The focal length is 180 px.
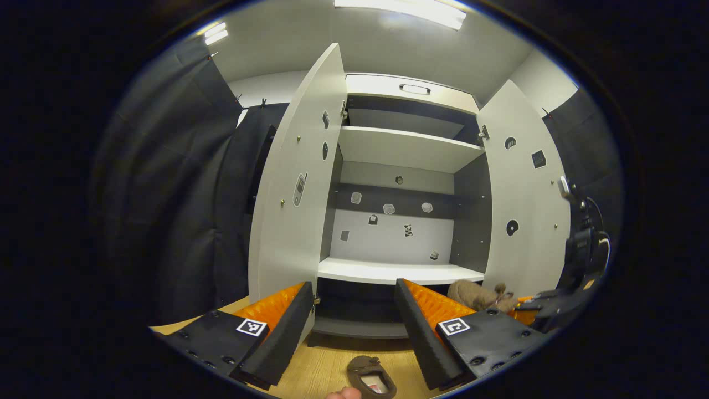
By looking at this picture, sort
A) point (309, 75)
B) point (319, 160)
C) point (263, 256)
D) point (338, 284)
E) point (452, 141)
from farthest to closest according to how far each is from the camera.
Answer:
point (338, 284) → point (452, 141) → point (319, 160) → point (309, 75) → point (263, 256)

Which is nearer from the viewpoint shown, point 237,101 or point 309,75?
point 309,75

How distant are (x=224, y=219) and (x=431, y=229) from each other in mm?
1047

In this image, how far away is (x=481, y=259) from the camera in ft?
1.432

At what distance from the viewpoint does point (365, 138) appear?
556 mm

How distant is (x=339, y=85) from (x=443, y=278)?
659 millimetres

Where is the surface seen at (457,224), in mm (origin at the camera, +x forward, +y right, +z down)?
(664, 443, 104)

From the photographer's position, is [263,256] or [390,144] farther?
[390,144]

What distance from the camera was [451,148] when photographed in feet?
1.677

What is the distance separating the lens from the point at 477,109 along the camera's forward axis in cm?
44.9

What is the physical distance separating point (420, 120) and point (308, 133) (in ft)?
1.833

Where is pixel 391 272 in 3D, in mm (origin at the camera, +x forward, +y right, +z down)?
(477, 112, 235)

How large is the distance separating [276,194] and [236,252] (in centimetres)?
92.0

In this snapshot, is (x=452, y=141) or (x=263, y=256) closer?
(x=263, y=256)

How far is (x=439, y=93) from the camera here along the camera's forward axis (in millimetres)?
498

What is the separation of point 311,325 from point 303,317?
365 millimetres

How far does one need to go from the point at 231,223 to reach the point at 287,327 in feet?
3.198

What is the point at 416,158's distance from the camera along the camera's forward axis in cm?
65.4

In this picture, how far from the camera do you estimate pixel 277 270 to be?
0.632 feet

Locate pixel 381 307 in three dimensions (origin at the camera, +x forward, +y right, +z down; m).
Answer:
(0.538, 0.102, 0.433)

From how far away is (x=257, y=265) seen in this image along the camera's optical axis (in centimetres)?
15.2

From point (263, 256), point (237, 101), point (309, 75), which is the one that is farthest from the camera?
point (237, 101)

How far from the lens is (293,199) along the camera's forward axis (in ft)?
0.775
